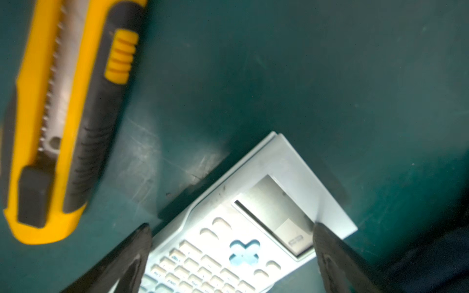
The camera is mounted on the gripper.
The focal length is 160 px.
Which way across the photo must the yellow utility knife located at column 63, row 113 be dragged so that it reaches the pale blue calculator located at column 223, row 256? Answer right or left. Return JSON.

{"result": "right"}

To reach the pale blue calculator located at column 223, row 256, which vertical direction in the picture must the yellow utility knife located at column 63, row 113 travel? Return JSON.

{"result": "down"}

